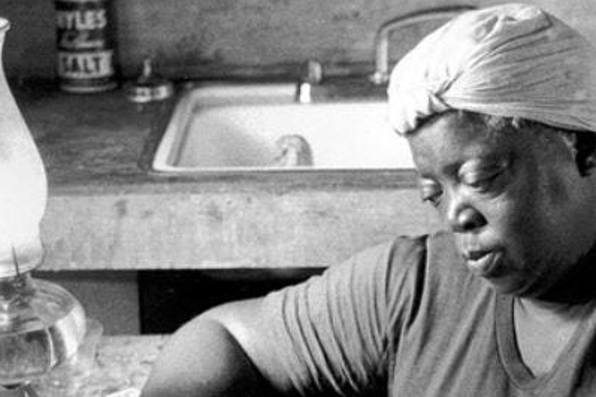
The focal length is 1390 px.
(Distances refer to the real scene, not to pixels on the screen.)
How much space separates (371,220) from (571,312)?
632mm

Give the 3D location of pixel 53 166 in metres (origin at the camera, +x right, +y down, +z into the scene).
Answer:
(-0.38, -0.05, 2.15)

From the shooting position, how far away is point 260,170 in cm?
211

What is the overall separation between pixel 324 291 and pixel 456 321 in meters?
0.18

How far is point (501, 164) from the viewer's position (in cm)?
137

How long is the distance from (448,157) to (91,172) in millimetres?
862

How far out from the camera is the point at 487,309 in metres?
1.52

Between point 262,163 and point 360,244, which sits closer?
point 360,244

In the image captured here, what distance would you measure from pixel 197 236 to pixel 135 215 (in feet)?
0.32

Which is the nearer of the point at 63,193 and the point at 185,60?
the point at 63,193

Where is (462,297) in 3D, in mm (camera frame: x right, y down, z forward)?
(184, 112, 1557)

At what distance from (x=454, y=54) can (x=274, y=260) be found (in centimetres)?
78

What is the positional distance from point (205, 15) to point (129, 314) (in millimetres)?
665

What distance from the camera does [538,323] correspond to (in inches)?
58.1

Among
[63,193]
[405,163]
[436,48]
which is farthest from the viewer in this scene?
[405,163]

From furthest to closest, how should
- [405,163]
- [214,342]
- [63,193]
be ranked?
[405,163] > [63,193] > [214,342]

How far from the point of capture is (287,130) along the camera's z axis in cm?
255

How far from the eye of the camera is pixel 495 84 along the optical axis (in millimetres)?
1338

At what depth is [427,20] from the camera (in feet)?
8.37

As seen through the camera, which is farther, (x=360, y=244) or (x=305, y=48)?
(x=305, y=48)

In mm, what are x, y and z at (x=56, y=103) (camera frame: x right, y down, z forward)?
(-435, -170, 2501)

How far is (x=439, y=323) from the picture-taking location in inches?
61.4

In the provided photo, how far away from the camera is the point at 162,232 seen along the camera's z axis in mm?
2056
